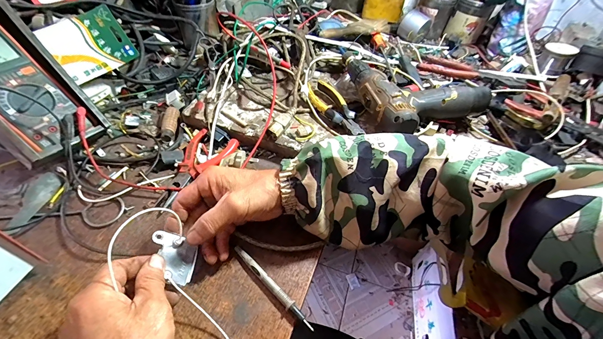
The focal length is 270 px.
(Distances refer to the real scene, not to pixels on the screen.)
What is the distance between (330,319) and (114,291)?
0.944 metres

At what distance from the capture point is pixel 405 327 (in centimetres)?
100.3

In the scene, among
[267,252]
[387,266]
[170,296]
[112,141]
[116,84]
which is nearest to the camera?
[170,296]

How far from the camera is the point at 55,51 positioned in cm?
40.4

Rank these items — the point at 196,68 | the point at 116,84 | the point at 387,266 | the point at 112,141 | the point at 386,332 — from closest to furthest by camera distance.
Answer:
the point at 112,141 < the point at 116,84 < the point at 196,68 < the point at 386,332 < the point at 387,266

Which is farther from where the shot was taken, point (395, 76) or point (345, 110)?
point (395, 76)

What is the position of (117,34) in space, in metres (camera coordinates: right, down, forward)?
(-0.290, -0.213, 0.427)

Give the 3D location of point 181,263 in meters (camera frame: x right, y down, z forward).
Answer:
(-0.125, 0.098, 0.282)

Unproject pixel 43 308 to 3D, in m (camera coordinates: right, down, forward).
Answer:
(-0.259, 0.139, 0.272)

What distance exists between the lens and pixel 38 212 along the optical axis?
1.089 feet

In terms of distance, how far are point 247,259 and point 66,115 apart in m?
0.315

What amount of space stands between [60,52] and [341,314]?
3.516 ft

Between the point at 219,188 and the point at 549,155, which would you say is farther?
the point at 549,155

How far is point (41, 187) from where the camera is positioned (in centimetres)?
35.2

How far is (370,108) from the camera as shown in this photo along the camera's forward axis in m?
0.419

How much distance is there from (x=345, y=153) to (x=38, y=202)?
0.385m

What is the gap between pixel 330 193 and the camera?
12.10 inches

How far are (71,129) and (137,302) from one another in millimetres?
284

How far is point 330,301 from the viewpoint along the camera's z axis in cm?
104.2

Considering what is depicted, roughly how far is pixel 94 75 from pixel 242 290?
0.401 metres

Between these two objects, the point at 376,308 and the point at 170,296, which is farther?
the point at 376,308

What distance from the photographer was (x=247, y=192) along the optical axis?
11.18 inches

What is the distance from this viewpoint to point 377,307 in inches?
41.30
